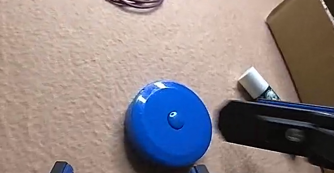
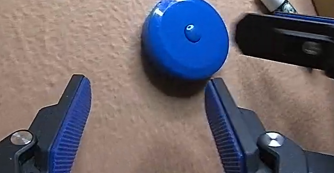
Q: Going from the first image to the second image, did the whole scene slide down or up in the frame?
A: up
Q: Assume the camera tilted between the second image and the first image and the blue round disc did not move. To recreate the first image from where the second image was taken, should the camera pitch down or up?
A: up
